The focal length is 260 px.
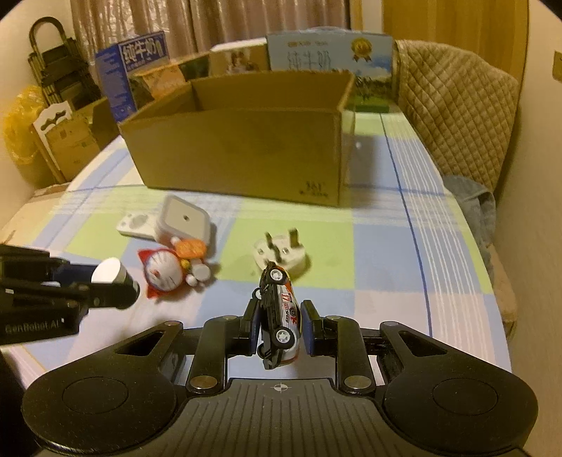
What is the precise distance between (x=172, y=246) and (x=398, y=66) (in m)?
0.652

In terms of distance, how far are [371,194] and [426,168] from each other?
13.2 cm

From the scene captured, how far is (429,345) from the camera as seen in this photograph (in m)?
0.070

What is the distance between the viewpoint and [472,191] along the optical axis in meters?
0.614

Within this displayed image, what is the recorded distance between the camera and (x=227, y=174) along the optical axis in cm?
34.2

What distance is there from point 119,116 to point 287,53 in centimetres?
47.4

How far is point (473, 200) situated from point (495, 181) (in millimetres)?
154

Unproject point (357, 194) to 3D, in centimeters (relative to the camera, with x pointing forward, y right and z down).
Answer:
(34.5, 10.4, -6.6)

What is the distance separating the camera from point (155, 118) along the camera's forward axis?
0.297 m

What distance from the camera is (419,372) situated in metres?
0.056

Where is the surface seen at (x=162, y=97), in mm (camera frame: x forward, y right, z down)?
(391, -216, -265)

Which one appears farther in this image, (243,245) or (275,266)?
(243,245)

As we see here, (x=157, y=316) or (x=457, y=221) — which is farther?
(x=457, y=221)

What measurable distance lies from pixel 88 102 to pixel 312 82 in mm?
1909

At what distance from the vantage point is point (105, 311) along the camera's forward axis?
247mm

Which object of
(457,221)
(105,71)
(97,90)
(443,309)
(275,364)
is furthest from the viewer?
(97,90)

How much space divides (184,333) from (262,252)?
7.14 inches

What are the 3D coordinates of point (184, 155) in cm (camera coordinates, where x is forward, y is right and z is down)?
(33.4, -13.4, -12.2)

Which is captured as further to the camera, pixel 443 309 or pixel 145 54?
pixel 145 54

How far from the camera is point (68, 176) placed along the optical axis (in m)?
1.102

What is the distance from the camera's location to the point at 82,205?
413mm

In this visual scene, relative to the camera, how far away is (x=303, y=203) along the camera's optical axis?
34.2cm

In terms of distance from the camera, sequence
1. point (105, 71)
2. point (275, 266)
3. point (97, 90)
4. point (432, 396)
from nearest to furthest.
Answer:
point (432, 396)
point (275, 266)
point (105, 71)
point (97, 90)
